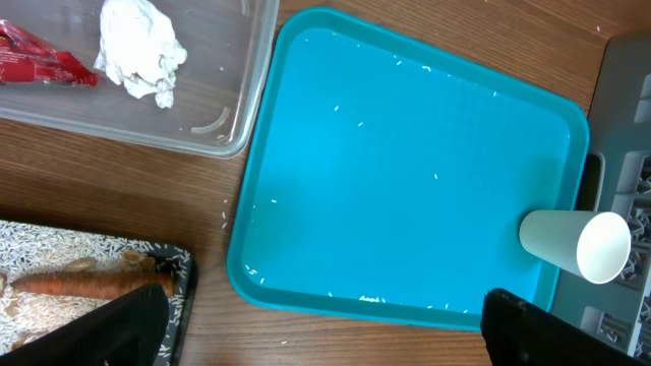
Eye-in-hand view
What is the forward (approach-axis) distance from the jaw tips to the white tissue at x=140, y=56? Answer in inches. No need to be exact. roughly 8 inches
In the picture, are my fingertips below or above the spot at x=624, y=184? below
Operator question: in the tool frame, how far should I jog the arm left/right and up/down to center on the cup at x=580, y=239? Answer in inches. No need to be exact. right by 10 inches; down by 5 inches
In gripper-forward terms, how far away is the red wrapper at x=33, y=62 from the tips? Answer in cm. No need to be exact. roughly 19 centimeters
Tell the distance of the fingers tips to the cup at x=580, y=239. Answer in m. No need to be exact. roughly 0.36 meters
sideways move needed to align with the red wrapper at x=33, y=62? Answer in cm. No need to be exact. left by 22 centimeters
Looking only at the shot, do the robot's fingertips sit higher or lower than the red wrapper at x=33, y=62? lower
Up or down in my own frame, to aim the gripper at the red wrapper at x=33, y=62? up
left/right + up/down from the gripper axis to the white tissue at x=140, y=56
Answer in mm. left by 145 millimeters; up by 49 millimeters
